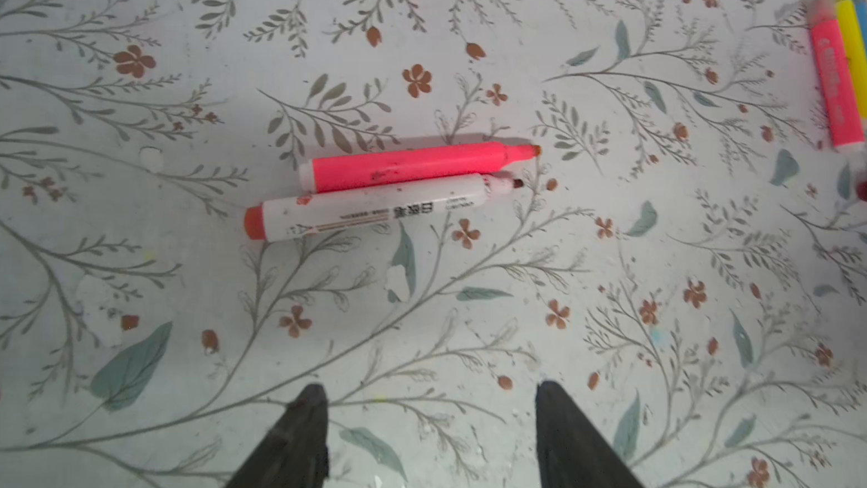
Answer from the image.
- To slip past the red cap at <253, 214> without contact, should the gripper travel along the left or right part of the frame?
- right
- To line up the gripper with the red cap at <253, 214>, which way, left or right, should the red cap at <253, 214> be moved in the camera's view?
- right
